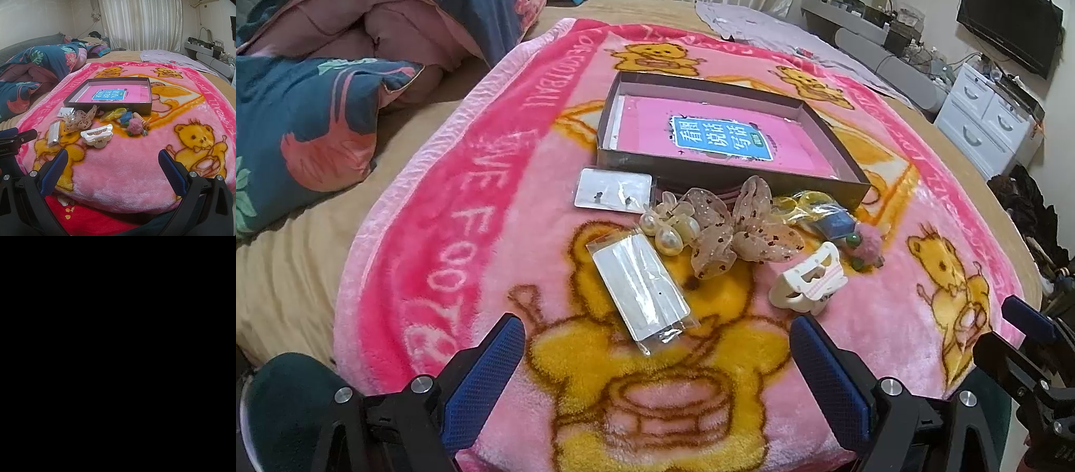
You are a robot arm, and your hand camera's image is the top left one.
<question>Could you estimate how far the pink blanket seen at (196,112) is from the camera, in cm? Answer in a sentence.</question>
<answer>Seen from the camera, the pink blanket seen at (196,112) lies at a depth of 31.5 centimeters.</answer>
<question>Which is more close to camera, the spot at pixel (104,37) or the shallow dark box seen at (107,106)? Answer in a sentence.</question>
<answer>Between the spot at pixel (104,37) and the shallow dark box seen at (107,106), the one closer to the camera is the shallow dark box seen at (107,106).</answer>
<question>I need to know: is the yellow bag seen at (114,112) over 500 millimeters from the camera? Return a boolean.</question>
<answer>False</answer>
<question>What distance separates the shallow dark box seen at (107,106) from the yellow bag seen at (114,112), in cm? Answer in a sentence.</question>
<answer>The distance of the shallow dark box seen at (107,106) from the yellow bag seen at (114,112) is about 3.6 centimeters.</answer>
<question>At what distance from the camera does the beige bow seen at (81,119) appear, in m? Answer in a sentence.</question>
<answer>Along the camera's viewing axis, the beige bow seen at (81,119) is 0.303 meters out.</answer>
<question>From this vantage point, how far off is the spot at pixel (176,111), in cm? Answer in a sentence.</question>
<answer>From the viewpoint of this photo, the spot at pixel (176,111) is 32.8 centimeters away.</answer>
